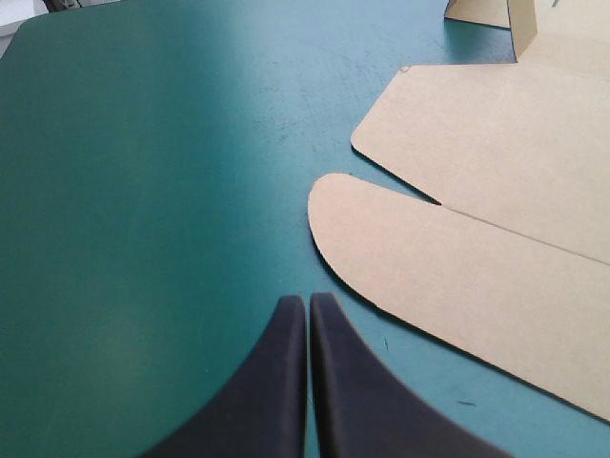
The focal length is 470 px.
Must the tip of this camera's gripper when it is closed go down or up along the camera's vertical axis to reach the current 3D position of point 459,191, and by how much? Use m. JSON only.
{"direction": "up", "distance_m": 0.042}

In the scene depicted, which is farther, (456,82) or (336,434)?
(456,82)

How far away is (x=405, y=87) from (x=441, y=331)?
0.262m

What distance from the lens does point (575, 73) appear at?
1.490ft

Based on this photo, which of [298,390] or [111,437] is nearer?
[298,390]

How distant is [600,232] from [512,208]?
0.187ft

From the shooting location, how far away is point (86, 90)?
0.499m

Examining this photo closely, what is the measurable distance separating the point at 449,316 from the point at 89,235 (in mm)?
264

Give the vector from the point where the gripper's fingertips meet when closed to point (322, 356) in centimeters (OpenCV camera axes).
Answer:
(0.2, -0.4, -3.2)

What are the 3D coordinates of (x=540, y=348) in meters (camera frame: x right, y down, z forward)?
(0.137, 0.082, 0.272)

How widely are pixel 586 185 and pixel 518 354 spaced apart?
158 mm

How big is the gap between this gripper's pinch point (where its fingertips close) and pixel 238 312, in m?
0.191

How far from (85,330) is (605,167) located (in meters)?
0.392

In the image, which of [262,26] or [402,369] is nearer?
[402,369]

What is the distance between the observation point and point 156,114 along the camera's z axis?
0.461m

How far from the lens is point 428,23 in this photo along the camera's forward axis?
54.6 centimetres

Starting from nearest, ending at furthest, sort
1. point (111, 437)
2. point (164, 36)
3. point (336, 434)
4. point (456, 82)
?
point (336, 434), point (111, 437), point (456, 82), point (164, 36)

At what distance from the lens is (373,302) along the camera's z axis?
0.982 feet

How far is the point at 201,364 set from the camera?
28.1 centimetres

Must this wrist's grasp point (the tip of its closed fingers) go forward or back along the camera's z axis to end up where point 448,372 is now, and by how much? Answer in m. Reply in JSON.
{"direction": "forward", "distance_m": 0.146}

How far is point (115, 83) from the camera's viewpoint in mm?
505

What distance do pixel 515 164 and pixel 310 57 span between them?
247mm

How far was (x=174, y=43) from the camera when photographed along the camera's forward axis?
55.6cm

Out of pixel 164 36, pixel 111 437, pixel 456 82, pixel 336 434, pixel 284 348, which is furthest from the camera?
pixel 164 36

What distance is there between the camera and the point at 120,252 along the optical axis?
0.345m

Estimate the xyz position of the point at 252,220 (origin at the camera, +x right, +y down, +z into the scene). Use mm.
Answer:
(-37, 12, 355)

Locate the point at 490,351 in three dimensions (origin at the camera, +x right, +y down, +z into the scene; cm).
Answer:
(10.8, 8.4, 27.2)
